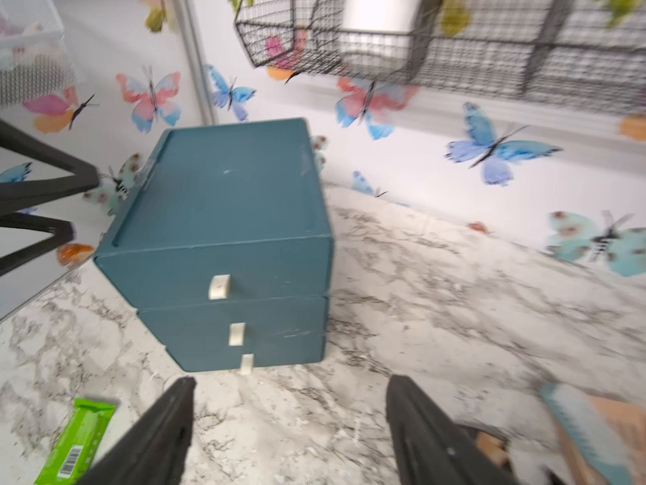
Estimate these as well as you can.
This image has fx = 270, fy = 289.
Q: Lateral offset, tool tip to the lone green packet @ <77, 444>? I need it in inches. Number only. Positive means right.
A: -9.3
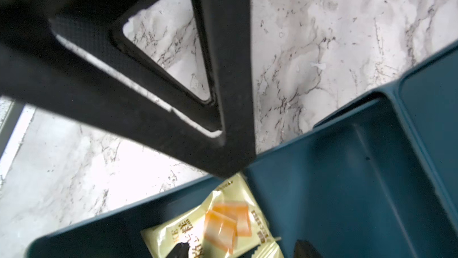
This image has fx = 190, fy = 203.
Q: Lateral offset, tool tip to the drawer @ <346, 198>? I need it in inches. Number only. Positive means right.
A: +3.4
